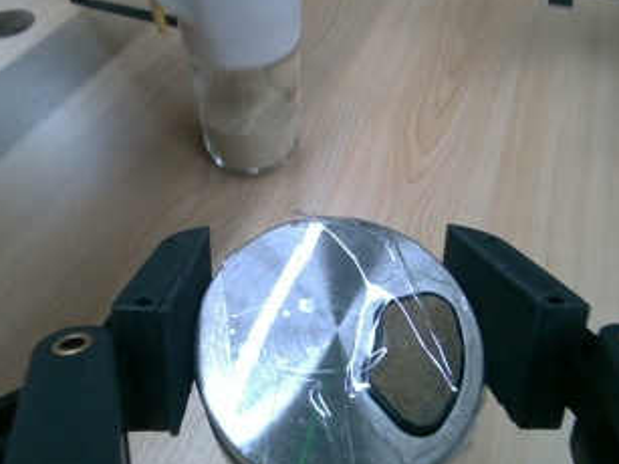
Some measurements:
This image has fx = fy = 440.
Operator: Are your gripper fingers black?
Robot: Yes, they are black.
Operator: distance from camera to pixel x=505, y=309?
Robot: Looks like 8.3 centimeters.
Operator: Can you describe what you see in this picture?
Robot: A round, scratched, shiny metal object sits between two black gripper fingers above a light wood-grain surface, with a clear glass container with a white upper part standing behind it.
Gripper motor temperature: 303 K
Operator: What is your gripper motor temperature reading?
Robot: My gripper motor temperature reads 303 K.
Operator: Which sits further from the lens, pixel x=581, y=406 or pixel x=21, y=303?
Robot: Pixel x=21, y=303, by depth.
